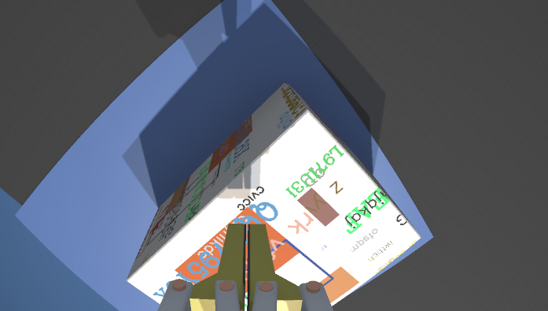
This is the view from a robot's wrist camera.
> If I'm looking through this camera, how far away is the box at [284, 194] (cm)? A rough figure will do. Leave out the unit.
17
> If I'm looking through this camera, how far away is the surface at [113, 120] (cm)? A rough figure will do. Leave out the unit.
24
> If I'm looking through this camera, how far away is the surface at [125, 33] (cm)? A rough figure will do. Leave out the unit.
22
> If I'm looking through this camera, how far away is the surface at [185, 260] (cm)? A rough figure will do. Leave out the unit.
18
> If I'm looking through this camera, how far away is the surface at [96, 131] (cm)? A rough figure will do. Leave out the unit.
24
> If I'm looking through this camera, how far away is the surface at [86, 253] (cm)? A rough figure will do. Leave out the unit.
28
